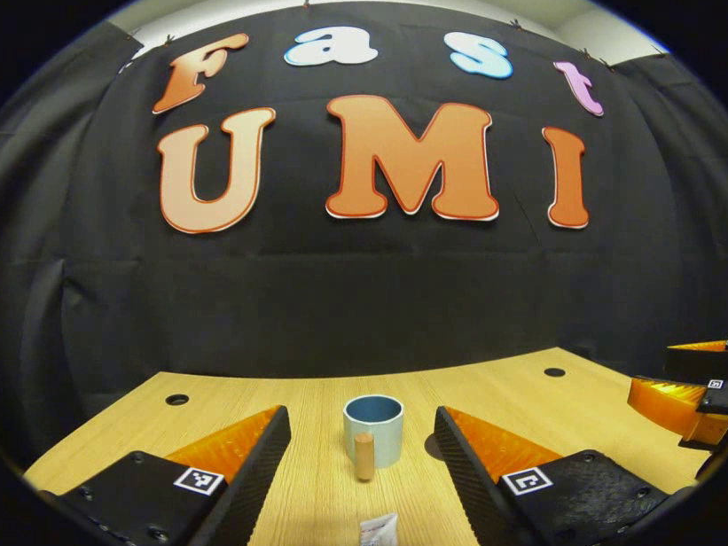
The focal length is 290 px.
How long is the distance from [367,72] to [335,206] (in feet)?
1.404

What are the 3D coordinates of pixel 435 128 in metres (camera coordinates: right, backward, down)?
(0.166, -0.562, -0.381)

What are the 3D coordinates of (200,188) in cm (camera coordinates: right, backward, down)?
(-37.2, -54.9, -22.6)

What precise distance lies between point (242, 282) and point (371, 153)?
16.74 inches

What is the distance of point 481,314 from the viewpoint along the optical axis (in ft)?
2.065

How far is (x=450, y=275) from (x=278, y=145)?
0.507 meters

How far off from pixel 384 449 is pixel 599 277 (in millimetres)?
798

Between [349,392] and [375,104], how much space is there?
0.733 metres

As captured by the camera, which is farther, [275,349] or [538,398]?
[275,349]

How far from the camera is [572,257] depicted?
0.621 meters

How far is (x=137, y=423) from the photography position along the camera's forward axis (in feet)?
1.081

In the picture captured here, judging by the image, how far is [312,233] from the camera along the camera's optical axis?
582 mm

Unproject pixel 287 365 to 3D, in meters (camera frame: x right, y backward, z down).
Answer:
(-0.178, -0.611, 0.244)

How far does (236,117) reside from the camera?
537 mm

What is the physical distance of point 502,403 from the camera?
0.446 m

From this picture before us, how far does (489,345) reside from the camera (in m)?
0.640

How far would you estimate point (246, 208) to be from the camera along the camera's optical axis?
55.6cm

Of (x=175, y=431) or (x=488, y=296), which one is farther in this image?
(x=488, y=296)

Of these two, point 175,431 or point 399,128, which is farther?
point 399,128

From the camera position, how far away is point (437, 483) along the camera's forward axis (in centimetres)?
26.1

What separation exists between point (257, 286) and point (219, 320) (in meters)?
0.138
